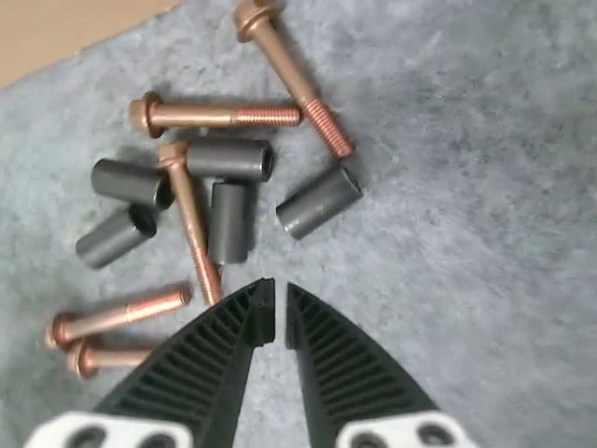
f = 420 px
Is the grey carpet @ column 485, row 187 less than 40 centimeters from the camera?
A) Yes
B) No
A
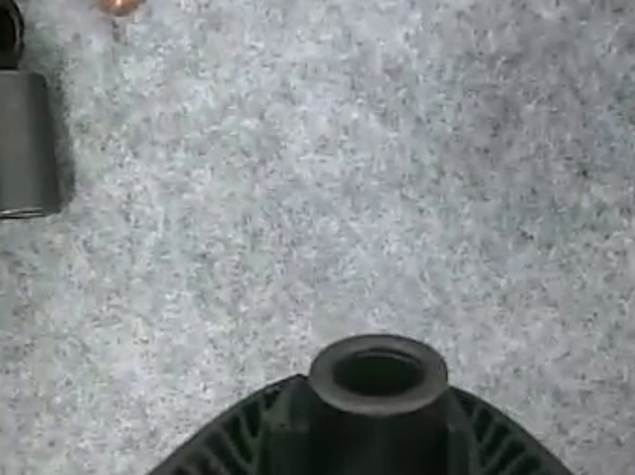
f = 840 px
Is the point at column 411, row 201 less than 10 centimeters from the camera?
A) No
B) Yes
A
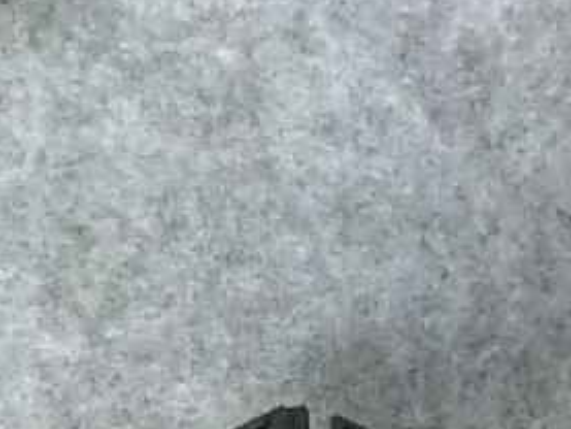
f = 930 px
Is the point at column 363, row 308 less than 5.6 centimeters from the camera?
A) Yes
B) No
B
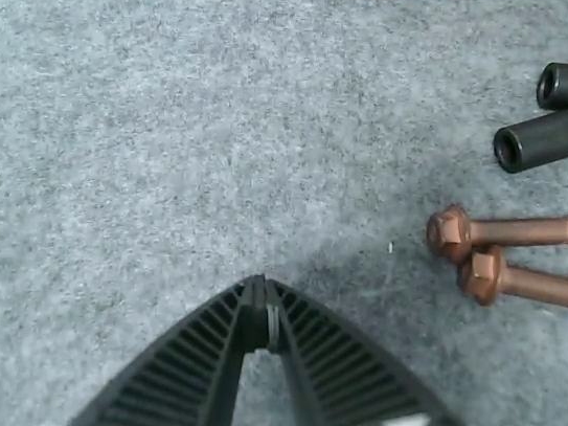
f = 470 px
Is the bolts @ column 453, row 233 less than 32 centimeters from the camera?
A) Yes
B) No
A
